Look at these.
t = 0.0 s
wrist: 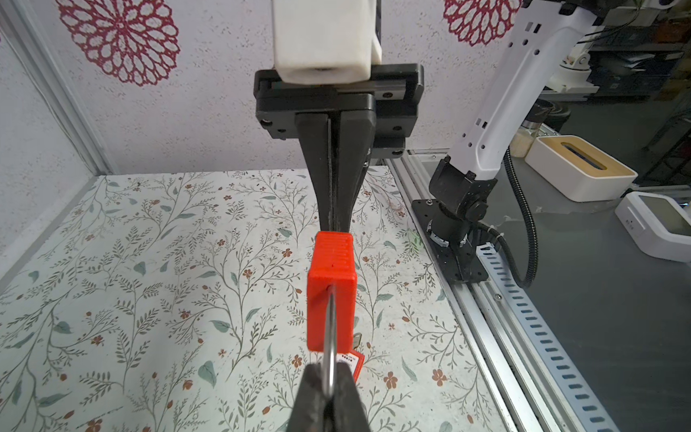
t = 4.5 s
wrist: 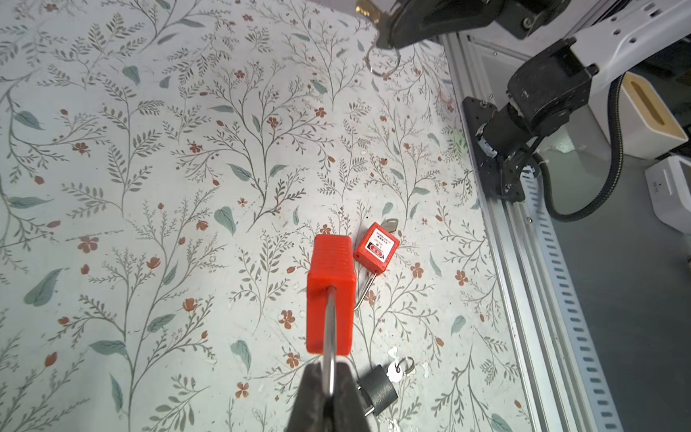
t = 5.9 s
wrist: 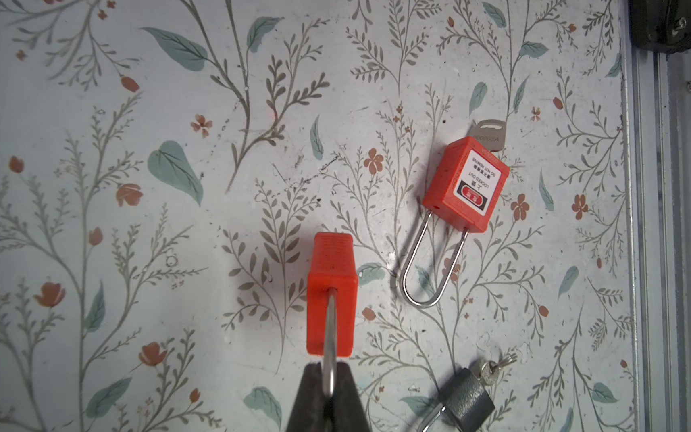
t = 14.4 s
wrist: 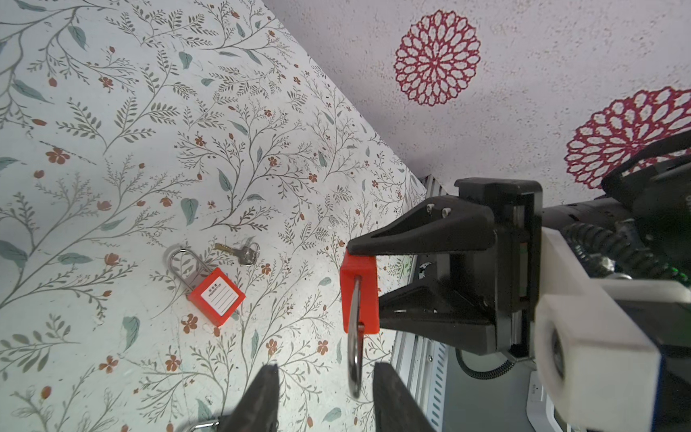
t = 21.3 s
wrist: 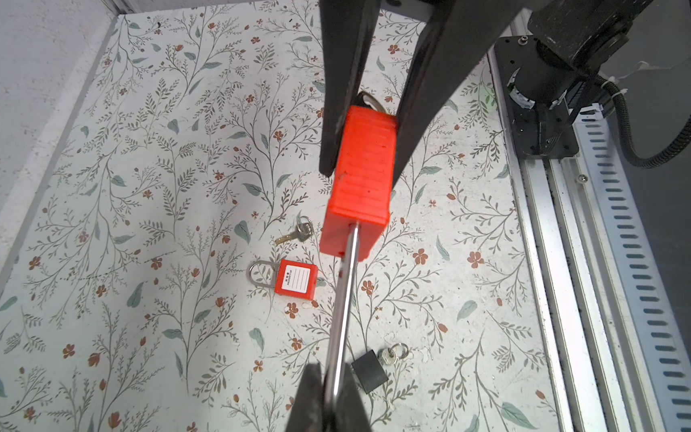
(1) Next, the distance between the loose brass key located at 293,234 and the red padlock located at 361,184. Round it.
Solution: Best guess: 28 centimeters.
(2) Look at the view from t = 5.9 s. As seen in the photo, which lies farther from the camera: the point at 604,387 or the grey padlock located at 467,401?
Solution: It would be the point at 604,387.
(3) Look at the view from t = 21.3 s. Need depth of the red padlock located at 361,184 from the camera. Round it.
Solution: About 9 centimeters from the camera.
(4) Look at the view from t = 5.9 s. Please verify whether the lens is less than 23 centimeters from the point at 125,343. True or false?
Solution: True.
